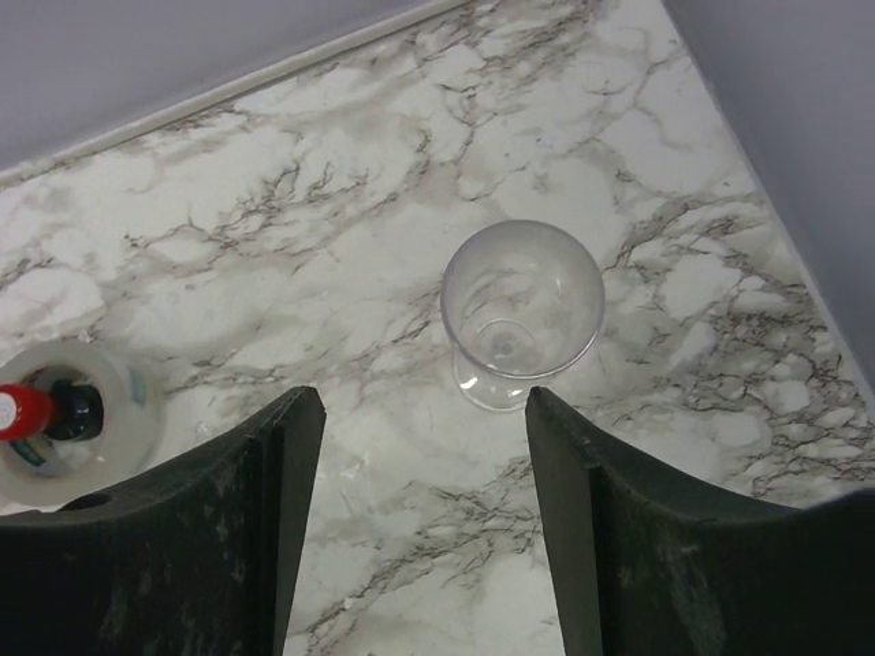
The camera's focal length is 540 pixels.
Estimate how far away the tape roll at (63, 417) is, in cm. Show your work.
Real span ≈ 4.0 cm
Edges: (72, 440), (79, 383)
Span in pixels = √((79 - 72)² + (440 - 383)²) = 57 px
Distance = focal length × real span / span in pixels = 540 × 4.0 / 57 = 37.9 cm
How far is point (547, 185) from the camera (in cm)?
40.0
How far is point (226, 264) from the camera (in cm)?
40.9
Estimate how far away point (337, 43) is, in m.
0.433
